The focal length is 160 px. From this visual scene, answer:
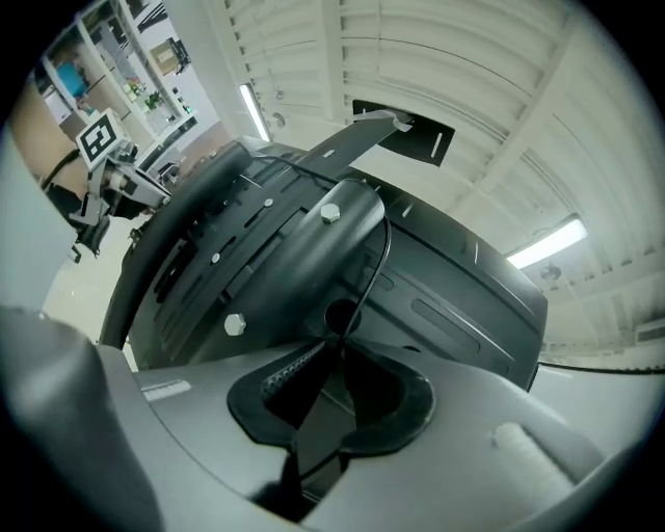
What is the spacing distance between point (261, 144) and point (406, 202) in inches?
19.98

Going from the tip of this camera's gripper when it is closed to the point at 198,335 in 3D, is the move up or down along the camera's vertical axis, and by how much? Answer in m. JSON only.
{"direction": "down", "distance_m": 0.024}

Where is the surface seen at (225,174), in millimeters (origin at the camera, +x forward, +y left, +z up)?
(177, 152, 124)

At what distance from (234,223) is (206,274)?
0.225ft

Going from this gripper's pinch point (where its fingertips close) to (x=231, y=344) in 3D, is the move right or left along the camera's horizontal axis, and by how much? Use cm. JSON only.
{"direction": "left", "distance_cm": 5.8}

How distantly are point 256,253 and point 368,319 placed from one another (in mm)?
126

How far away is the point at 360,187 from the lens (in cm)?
10.9

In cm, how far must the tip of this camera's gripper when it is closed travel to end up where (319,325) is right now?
2.2

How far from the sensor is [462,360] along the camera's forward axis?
100 mm

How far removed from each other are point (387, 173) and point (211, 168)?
6.140ft

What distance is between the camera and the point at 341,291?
0.420 ft

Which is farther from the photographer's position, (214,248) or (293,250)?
(214,248)

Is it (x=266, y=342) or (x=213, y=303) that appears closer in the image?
(x=266, y=342)

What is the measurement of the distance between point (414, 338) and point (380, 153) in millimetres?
1855

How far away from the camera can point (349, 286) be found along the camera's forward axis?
13.0cm

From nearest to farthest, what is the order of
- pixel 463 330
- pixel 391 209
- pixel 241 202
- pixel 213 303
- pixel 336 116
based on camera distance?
pixel 463 330
pixel 213 303
pixel 241 202
pixel 391 209
pixel 336 116

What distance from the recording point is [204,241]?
6.59 inches

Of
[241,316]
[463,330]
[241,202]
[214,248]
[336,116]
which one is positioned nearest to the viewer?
[241,316]

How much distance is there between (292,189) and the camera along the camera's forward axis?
6.93 inches

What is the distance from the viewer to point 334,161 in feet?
0.62

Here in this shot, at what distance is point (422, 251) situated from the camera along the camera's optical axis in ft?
0.76

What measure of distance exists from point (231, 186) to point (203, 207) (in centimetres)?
5.2

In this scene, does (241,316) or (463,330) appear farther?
(463,330)

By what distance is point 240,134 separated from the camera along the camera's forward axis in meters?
2.13

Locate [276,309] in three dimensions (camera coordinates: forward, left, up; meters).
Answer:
(0.089, 0.035, -0.028)

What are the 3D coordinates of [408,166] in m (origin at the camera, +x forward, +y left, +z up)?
(1.359, -0.752, 0.973)

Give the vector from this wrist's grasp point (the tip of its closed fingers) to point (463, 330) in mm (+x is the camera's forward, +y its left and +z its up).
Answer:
(2, -121, -7)
